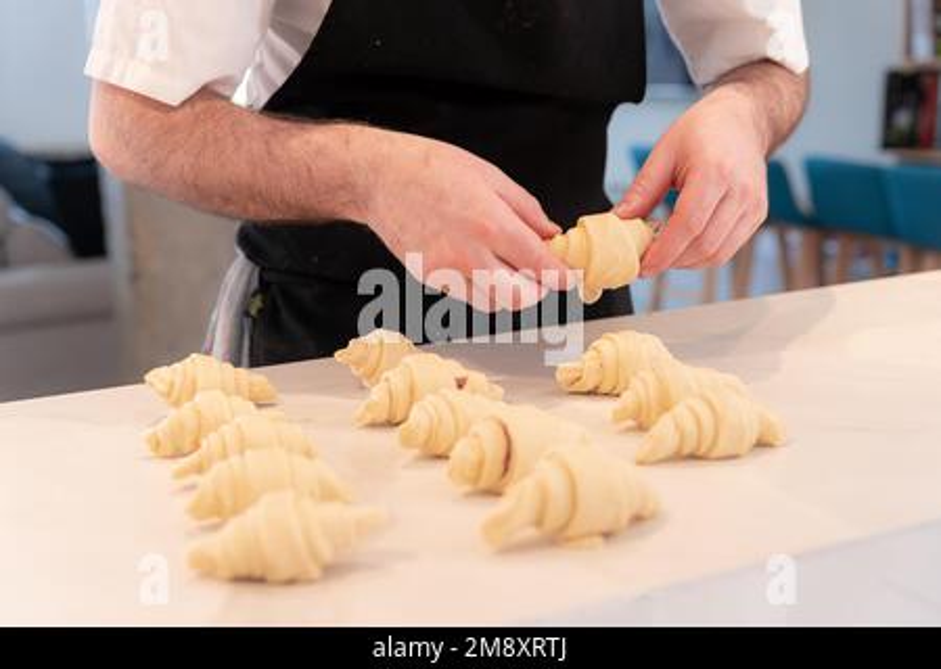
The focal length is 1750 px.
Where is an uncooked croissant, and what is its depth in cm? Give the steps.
Location: (285, 540)
Opposite edges: (191, 561), (383, 515)
Apparent size = sqrt((383 - 191)^2 + (561 - 515)^2) = 197 px
Physical size: about 11.5 cm
Depth = focal length * physical size / apparent size = 1750 * 11.5 / 197 = 102.2 cm
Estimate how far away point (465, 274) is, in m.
1.274
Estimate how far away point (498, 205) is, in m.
1.248
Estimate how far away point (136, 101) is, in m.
1.397
